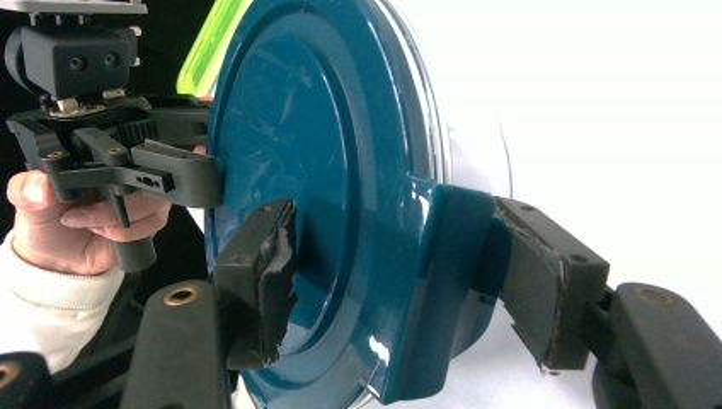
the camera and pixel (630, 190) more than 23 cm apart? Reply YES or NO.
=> NO
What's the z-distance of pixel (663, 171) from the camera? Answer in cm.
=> roughly 11.6 cm
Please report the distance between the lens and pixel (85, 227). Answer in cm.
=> roughly 21.9 cm
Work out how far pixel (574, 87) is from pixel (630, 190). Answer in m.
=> roughly 0.047 m
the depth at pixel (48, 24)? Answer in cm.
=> roughly 17.5 cm
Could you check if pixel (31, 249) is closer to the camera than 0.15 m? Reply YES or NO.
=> NO
